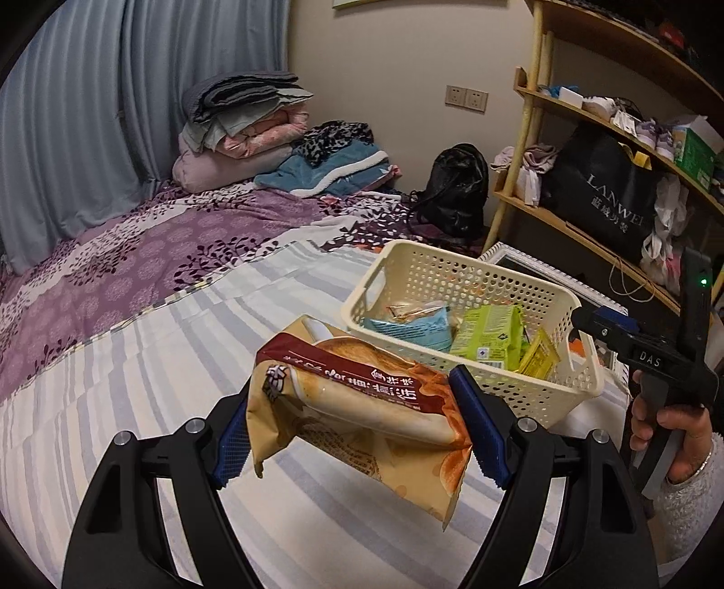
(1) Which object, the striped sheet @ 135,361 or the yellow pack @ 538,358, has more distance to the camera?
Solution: The striped sheet
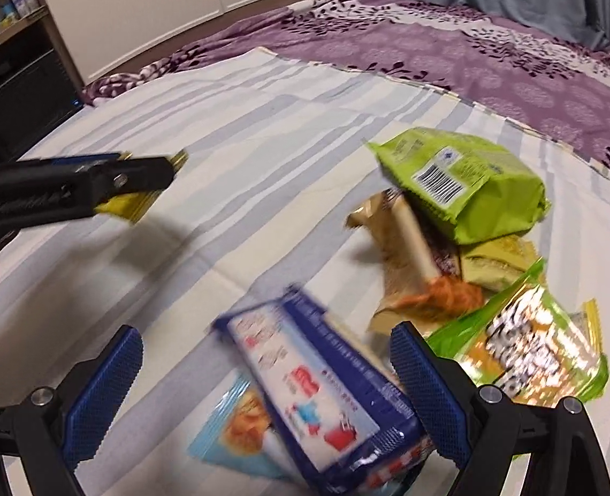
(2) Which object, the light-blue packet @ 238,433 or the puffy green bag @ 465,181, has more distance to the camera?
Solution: The puffy green bag
